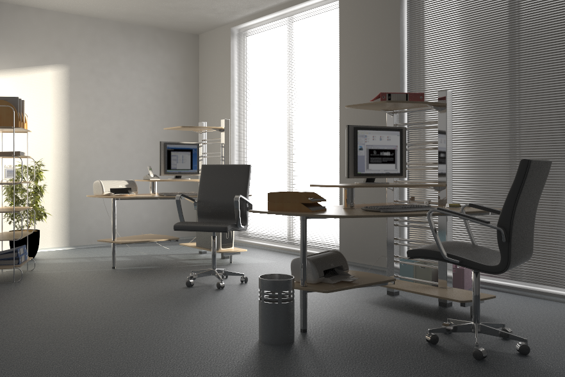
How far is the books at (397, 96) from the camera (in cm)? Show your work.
Edges: (375, 96), (424, 97)
Real size ≈ 36.2 cm
Apparent size = √((424 - 375)² + (97 - 96)²) = 49 px
Focal length ≈ 570 px
Distance = focal length · real size / apparent size = 570 · 36.2 / 49 = 421.1 cm
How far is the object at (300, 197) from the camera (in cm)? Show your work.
Edges: (267, 198), (325, 198)
Real size ≈ 37.0 cm
Apparent size = 325 - 267 = 58 px
Distance = focal length · real size / apparent size = 570 · 37.0 / 58 = 363.6 cm
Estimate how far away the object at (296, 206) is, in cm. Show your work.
Edges: (267, 206), (325, 207)
Real size ≈ 37.5 cm
Apparent size = √((325 - 267)² + (207 - 206)²) = 58 px
Distance = focal length · real size / apparent size = 570 · 37.5 / 58 = 368.5 cm
